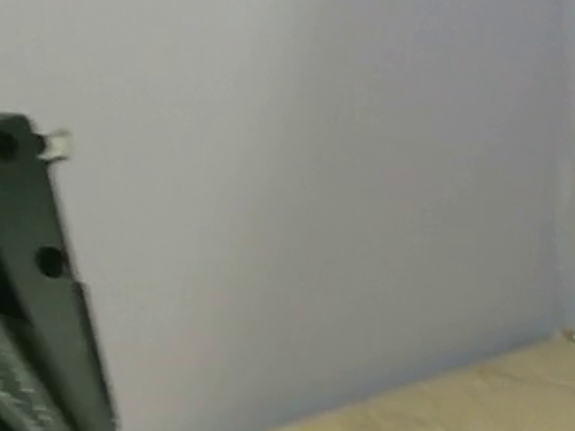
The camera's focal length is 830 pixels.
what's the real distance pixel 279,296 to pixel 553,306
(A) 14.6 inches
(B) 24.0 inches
A
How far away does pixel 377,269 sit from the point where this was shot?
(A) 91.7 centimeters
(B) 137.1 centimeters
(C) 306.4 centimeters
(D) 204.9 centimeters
A
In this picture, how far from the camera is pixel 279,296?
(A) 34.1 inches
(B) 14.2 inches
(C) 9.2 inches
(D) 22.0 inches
A
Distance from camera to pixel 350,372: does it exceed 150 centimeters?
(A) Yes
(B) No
B
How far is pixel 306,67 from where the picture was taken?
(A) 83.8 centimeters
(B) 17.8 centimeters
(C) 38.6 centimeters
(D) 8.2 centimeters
A
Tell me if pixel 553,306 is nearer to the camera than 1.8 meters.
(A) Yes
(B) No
A
